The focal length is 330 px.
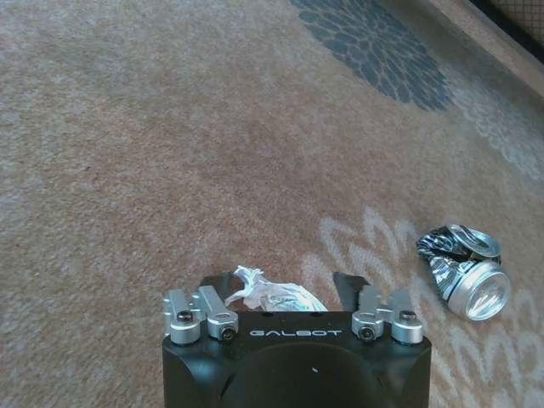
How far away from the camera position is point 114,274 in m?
0.21

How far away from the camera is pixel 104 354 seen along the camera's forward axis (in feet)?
0.63

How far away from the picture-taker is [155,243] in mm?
235

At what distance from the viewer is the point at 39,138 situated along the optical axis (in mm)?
239

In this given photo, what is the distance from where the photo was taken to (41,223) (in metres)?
0.21

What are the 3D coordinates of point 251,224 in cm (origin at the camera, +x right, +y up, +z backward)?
(-1.4, -1.5, -27.6)

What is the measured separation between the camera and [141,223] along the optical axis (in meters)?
0.24

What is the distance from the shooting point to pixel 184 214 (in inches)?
10.06

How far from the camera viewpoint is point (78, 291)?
201 millimetres

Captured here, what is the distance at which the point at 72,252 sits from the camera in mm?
210

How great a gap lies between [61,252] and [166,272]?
6.5cm

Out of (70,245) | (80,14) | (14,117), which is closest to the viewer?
(70,245)

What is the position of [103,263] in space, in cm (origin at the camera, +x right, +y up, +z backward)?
(-10.7, -3.7, -21.4)

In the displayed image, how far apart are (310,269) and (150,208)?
0.14 m

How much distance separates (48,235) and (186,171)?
0.11m

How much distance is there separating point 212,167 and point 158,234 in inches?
3.15

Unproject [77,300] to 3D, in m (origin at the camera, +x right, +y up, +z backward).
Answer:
(-0.114, -0.057, -0.198)

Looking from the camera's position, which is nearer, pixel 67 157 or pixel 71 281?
pixel 71 281

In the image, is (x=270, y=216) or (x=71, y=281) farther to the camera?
(x=270, y=216)

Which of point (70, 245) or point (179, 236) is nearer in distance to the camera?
point (70, 245)

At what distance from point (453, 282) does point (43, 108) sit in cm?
37.9

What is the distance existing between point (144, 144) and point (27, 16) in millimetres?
162

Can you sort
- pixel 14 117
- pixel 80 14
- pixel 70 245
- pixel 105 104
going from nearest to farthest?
pixel 70 245 → pixel 14 117 → pixel 105 104 → pixel 80 14
